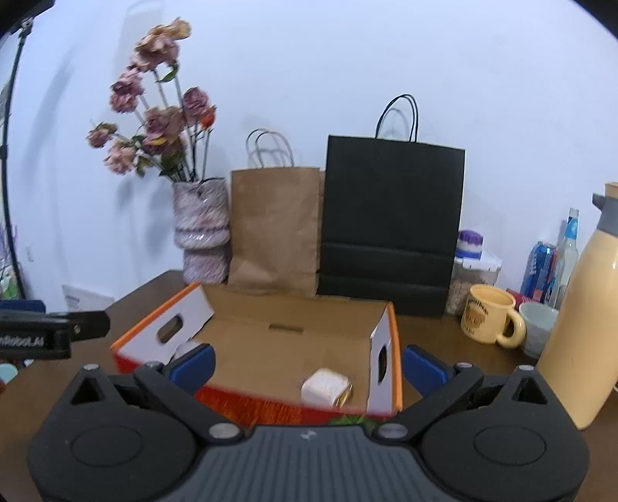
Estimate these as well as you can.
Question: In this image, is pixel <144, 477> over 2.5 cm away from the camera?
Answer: Yes.

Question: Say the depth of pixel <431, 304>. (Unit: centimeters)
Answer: Approximately 51.6 cm.

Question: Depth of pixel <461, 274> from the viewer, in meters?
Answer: Approximately 0.497 m.

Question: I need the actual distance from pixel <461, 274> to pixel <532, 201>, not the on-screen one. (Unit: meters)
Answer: Approximately 0.280 m.

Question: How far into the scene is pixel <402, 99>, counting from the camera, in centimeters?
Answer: Approximately 49.3 cm.

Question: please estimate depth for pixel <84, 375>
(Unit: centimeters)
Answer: Approximately 6.6 cm.

